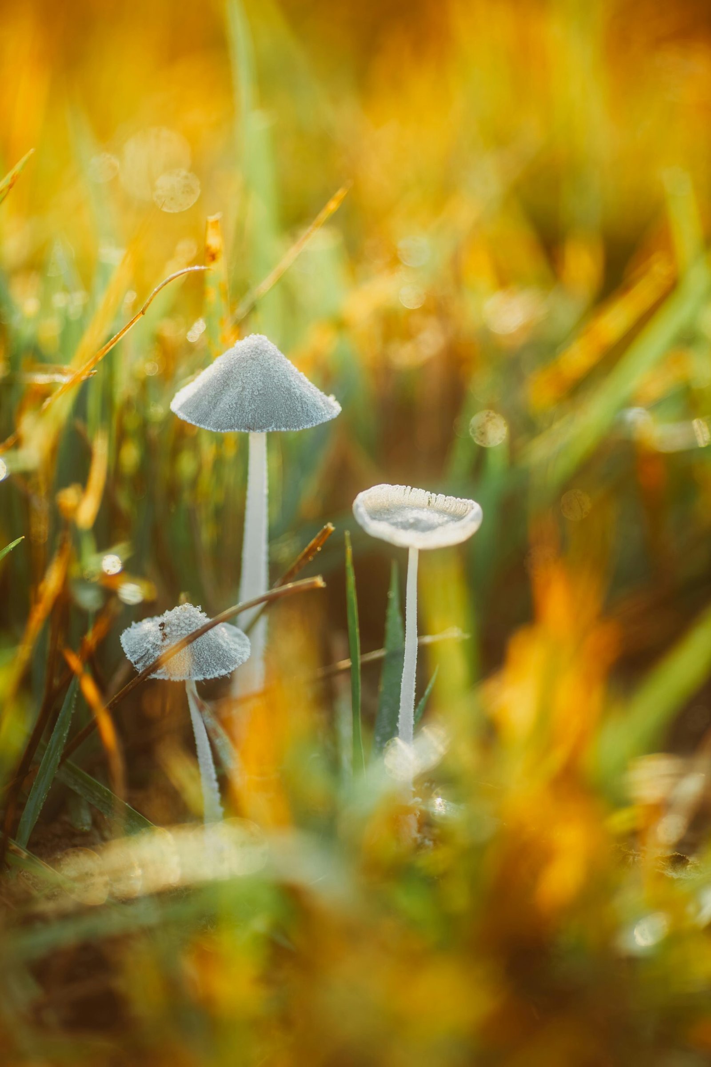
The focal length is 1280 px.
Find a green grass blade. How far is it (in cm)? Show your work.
Pixel: (354, 654)
Edge pixels: (348, 532), (358, 772)
Apparent span = sqrt((358 - 348)**2 + (772 - 532)**2) = 240 px
Actual span ~ 3.0 cm
Depth = focal length * actual span / apparent span = 1280 * 3.0 / 240 = 16.0 cm
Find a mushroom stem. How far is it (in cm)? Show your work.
Pixel: (255, 566)
Edge pixels: (250, 691), (259, 433)
Apparent span = sqrt((259 - 250)**2 + (691 - 433)**2) = 258 px
Actual span ~ 3.6 cm
Depth = focal length * actual span / apparent span = 1280 * 3.6 / 258 = 17.9 cm
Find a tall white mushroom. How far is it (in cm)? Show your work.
Pixel: (257, 414)
Edge pixels: (254, 334), (254, 689)
Apparent span = 689 - 334 = 355 px
Actual span ~ 4.5 cm
Depth = focal length * actual span / apparent span = 1280 * 4.5 / 355 = 16.2 cm
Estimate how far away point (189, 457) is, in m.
0.207
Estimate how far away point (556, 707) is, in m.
0.154
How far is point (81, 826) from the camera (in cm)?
17.1
